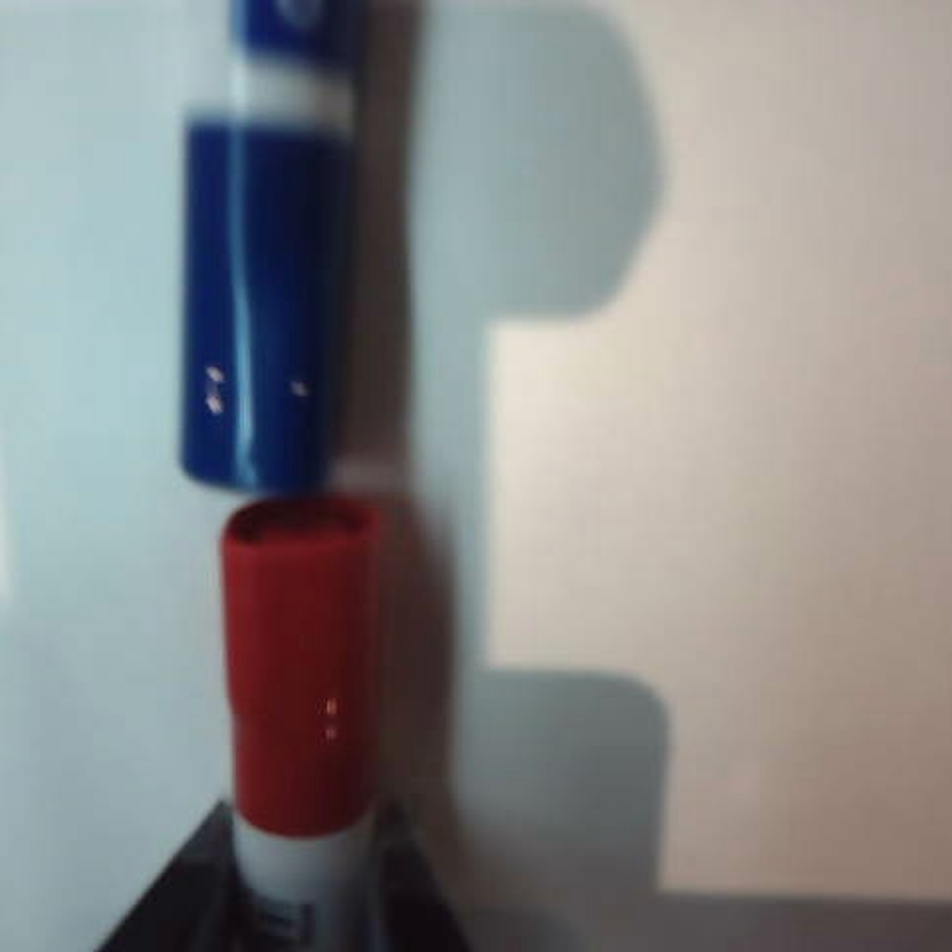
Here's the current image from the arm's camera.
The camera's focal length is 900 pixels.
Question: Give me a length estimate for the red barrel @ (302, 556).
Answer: 32 millimetres.

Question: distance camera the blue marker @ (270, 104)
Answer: 73 millimetres.

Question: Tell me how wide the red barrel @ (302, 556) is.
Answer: 14 millimetres.

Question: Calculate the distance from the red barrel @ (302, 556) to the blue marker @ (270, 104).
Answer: 37 millimetres.

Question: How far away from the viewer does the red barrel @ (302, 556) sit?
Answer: 78 millimetres.

